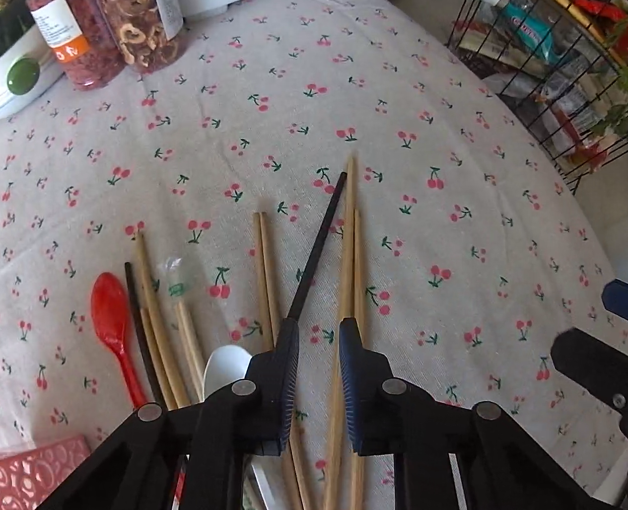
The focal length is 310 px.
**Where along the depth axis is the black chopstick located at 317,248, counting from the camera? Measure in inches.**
It's roughly 6.8 inches from the lens.

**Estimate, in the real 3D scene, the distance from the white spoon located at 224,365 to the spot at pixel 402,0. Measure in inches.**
They're about 44.0 inches apart.

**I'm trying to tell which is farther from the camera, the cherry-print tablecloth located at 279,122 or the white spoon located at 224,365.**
The cherry-print tablecloth is further.

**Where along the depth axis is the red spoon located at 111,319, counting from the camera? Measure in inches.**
About 5.8 inches from the camera.

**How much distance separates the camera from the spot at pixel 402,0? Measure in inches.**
28.8 inches from the camera.

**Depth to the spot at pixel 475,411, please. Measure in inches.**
Close to 2.6 inches.

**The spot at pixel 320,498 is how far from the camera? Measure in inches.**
Somewhere near 5.3 inches.

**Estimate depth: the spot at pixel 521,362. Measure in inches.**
About 6.4 inches from the camera.

